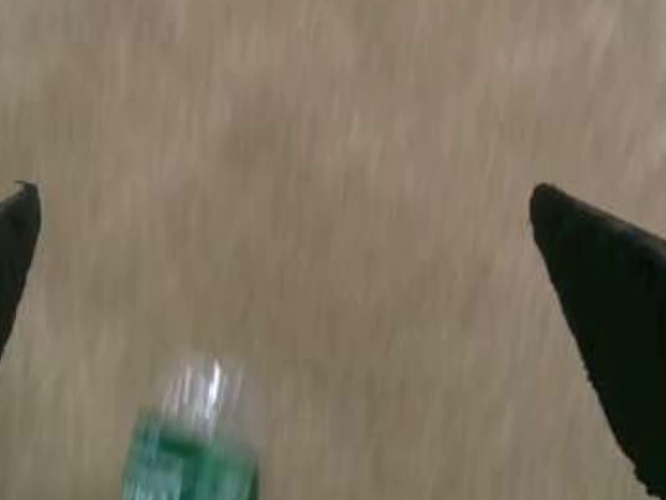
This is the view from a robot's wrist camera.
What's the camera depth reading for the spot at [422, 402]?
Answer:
About 350 mm.
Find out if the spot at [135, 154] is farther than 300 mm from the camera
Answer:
Yep.
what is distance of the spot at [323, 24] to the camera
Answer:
About 465 mm.
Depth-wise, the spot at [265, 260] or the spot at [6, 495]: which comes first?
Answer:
The spot at [6, 495].
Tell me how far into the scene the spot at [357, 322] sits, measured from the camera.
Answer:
About 368 mm.
